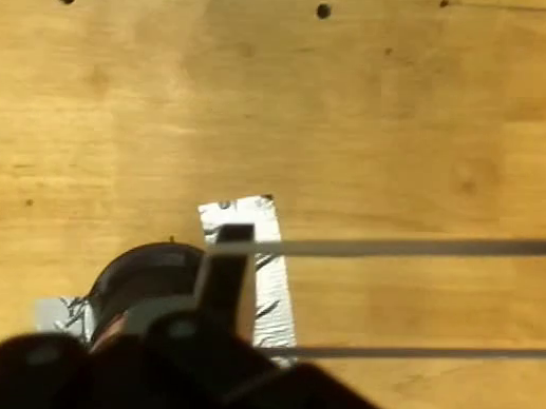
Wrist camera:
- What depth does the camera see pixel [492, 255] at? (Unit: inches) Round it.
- approximately 21 in
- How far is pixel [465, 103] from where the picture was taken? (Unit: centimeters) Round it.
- approximately 50 cm
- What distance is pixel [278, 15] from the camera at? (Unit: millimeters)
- approximately 480 mm
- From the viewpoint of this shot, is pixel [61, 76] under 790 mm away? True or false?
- true
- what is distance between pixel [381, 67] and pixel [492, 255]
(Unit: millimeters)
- approximately 151 mm
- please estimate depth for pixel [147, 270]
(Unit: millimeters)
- approximately 487 mm
